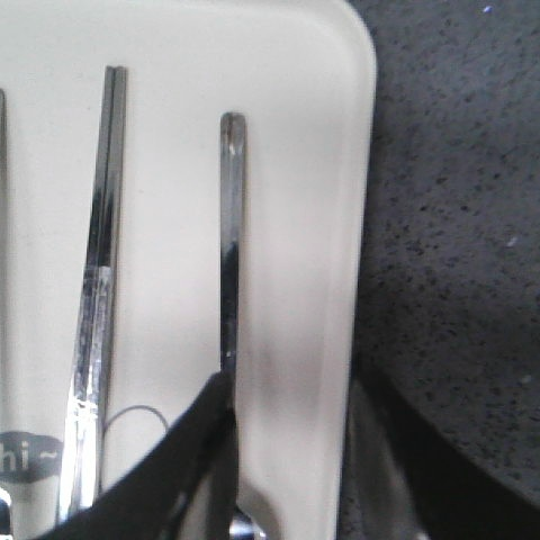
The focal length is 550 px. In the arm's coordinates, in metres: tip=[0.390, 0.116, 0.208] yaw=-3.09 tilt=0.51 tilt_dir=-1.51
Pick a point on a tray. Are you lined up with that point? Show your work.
Tray: pixel (291, 64)
Going straight down, the gripper lands at: (299, 379)
Gap right in the image ≈ 0.001 m
Gap up in the image ≈ 0.118 m
Image right, in the arm's axes = (cos(yaw), sin(yaw)) = (cos(-3.09), sin(-3.09)) = (-0.999, -0.052)
Image up, in the arm's axes = (-sin(yaw), cos(yaw)) = (0.052, -0.999)
Move = gap right · image right + gap up · image up = 0.001 · (-0.999, -0.052) + 0.118 · (0.052, -0.999) = (0.005, -0.118) m
Target = tip + move = (0.390, 0.116) + (0.005, -0.118) = (0.395, -0.002) m
Length of the move = √(0.005² + (-0.118)²) = 0.118 m
Lined up (within 0.02 m)? 0.118 ≥ 0.02, so no
